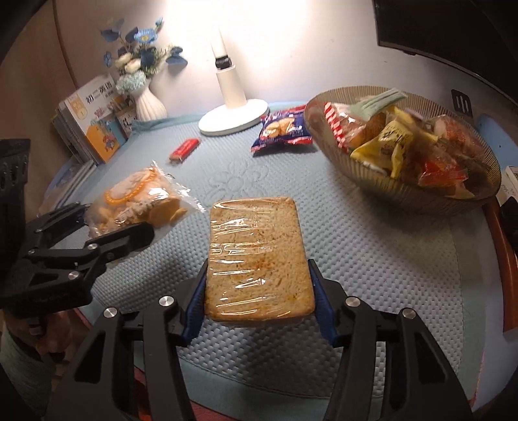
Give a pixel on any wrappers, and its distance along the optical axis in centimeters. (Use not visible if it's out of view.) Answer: (397, 142), 12.9 centimeters
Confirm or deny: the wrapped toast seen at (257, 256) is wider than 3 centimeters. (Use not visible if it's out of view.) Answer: yes
